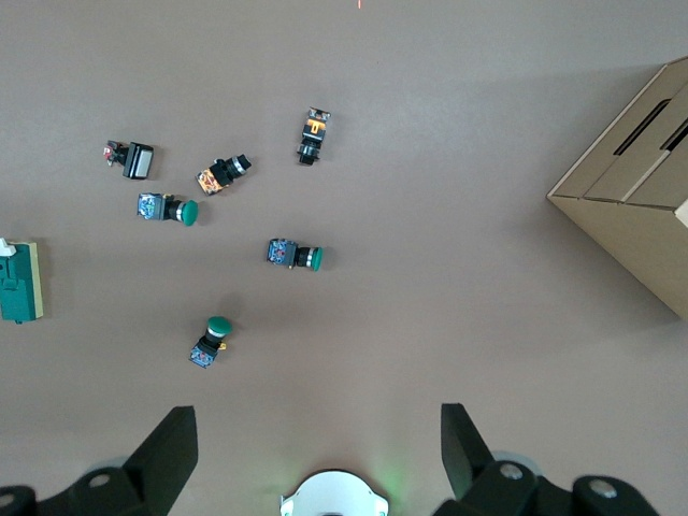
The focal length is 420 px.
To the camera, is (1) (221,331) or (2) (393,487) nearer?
(1) (221,331)

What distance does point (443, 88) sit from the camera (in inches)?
23.33

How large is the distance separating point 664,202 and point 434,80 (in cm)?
33.2

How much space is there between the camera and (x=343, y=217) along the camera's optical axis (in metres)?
0.631

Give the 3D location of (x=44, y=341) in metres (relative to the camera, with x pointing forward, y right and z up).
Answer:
(0.672, -0.493, -0.133)

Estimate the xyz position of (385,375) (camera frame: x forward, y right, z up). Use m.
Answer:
(0.685, 0.064, -0.191)

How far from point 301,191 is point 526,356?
44.8 cm

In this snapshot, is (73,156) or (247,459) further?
(247,459)

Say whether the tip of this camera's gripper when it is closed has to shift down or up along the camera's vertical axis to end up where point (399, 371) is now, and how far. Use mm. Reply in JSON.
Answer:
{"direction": "down", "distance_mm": 124}

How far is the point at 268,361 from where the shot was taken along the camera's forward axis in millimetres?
680

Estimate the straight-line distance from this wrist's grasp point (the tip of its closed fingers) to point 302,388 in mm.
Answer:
552

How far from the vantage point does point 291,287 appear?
654mm

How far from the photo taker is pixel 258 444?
28.03 inches

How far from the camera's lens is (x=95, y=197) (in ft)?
2.045

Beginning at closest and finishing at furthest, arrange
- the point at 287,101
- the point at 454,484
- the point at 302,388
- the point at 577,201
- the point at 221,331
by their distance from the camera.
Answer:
1. the point at 454,484
2. the point at 577,201
3. the point at 287,101
4. the point at 221,331
5. the point at 302,388

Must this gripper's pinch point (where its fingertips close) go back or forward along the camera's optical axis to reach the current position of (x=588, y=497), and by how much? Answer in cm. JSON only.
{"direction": "back", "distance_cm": 7.1}

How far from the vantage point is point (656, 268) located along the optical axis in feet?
1.771

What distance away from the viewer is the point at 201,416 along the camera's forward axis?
0.701 meters

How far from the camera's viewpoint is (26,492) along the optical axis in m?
0.099

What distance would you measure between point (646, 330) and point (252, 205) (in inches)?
26.03

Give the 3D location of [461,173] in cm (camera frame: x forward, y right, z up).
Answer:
(61.7, 17.1, 12.8)

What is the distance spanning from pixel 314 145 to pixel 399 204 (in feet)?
0.502

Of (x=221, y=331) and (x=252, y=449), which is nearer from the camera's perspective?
(x=221, y=331)

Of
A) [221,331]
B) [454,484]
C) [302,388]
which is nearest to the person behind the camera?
[454,484]

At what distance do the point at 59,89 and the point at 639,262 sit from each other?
856 mm

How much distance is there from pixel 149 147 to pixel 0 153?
0.228m

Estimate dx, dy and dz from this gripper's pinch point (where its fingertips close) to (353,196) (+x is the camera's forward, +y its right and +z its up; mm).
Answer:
(460, 21, 155)
